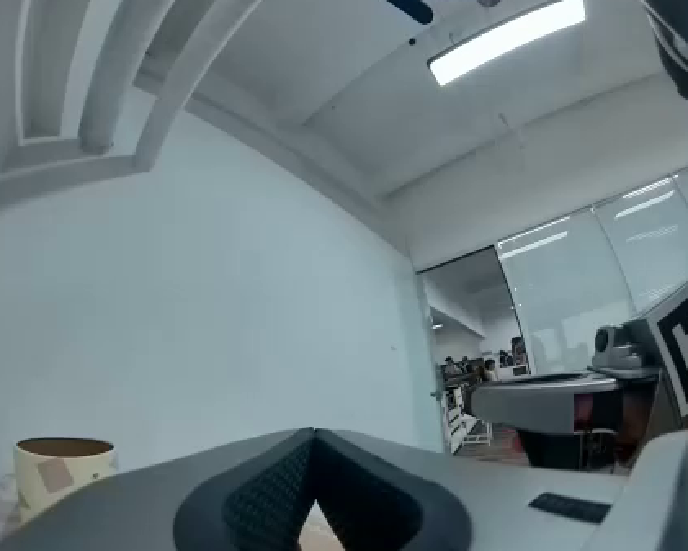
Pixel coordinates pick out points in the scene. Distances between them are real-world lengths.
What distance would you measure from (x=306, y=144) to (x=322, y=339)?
1.78 metres

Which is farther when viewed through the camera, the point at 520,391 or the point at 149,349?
the point at 149,349

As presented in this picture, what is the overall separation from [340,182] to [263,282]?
5.378 ft

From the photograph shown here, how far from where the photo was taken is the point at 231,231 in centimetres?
106.3

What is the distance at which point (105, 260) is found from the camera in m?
0.60

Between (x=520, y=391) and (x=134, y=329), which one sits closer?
(x=520, y=391)

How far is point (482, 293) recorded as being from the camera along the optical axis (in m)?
2.57

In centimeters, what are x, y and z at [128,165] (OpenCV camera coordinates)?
(-84.8, -46.8, 74.9)

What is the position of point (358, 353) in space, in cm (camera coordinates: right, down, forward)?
(9.6, 48.7, 148.5)

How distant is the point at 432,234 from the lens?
2.82m

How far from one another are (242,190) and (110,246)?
2.341 ft

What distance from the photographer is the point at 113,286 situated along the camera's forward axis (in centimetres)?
60.3

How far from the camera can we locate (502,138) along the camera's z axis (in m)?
2.40

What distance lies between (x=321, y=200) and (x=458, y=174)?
6.078ft

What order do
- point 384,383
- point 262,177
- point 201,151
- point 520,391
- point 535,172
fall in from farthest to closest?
point 535,172 > point 384,383 > point 262,177 > point 201,151 > point 520,391

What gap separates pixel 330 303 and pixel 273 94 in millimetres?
1766

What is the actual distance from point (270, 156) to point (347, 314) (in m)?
1.18

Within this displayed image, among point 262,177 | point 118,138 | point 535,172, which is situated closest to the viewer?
point 118,138

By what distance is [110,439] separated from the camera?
0.43 m

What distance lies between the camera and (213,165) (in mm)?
1103

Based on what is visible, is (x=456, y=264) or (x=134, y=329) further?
(x=456, y=264)

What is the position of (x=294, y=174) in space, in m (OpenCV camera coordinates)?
(-0.328, -0.707, 1.639)

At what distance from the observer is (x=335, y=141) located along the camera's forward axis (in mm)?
2378
